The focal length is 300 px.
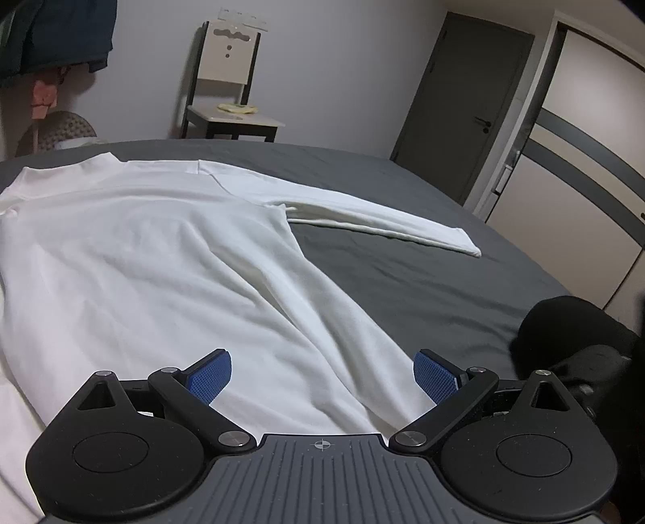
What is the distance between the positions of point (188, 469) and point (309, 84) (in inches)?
87.85

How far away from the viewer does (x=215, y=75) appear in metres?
1.338

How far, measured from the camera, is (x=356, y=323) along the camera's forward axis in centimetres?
24.9

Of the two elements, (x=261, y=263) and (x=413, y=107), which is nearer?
(x=261, y=263)

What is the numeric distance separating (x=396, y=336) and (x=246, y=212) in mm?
227

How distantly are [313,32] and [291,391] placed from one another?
2.148 meters

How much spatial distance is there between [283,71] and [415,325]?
76.60 inches

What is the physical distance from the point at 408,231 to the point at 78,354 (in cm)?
47.3

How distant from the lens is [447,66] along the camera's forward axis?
2.049 metres

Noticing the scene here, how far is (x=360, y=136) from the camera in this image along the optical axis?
7.948ft

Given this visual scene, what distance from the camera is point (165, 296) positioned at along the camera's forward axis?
0.741 ft

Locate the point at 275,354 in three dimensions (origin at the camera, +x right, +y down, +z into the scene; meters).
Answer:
(-0.033, 0.056, 0.215)

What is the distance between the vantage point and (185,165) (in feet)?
1.388

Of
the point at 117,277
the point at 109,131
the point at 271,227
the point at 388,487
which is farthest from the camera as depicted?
the point at 109,131

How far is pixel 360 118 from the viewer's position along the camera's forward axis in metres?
2.284

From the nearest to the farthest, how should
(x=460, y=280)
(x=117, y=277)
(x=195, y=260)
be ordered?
(x=117, y=277) < (x=195, y=260) < (x=460, y=280)

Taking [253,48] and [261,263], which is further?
[253,48]

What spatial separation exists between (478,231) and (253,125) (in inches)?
45.54

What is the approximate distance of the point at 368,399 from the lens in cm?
20.4

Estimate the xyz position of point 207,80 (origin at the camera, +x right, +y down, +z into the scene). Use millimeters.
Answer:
(-636, -1119, 1363)

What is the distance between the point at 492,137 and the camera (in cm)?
198.6

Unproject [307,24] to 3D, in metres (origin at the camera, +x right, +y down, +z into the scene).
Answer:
(-0.080, -1.646, 1.451)

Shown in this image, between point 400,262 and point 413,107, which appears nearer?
point 400,262
